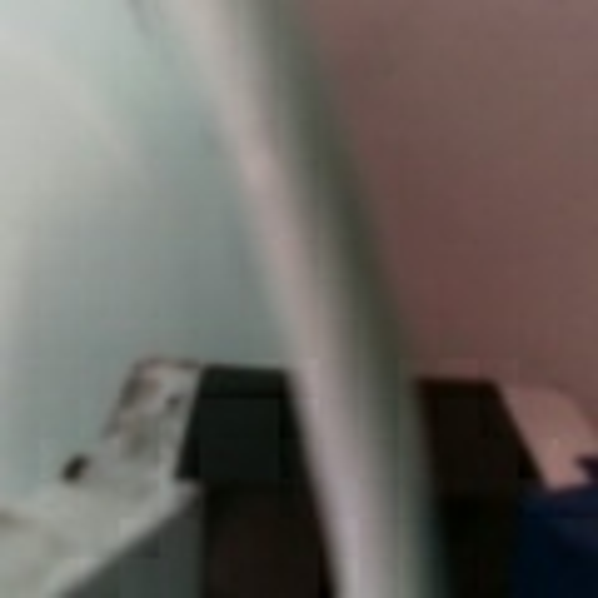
depth at the spot at (580, 376):
109 millimeters
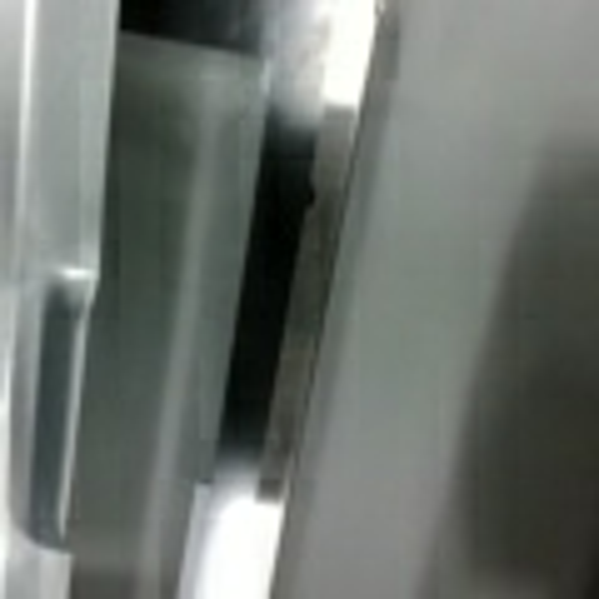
depth at the spot at (97, 27):
208 millimeters
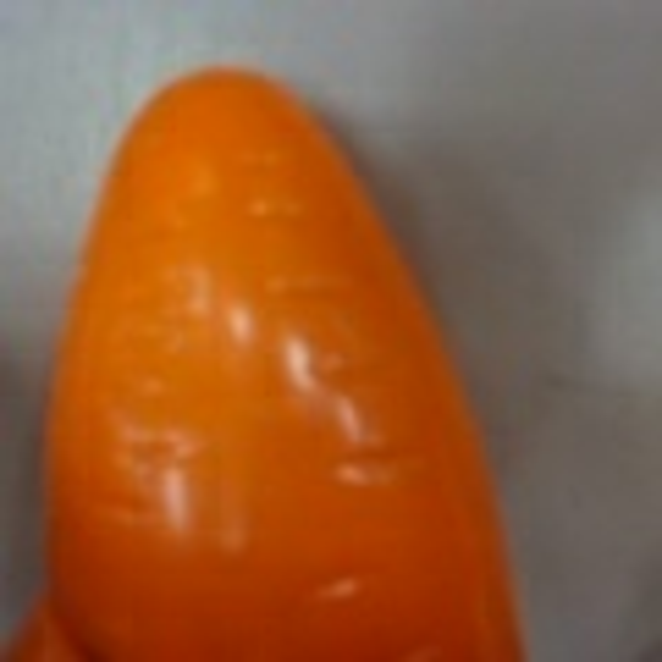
depth at the spot at (300, 57):
86 millimeters
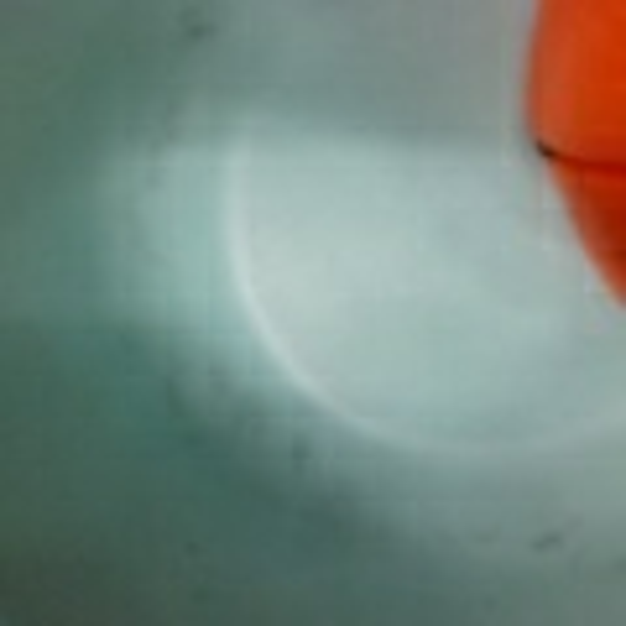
depth at the spot at (341, 185):
113 millimeters
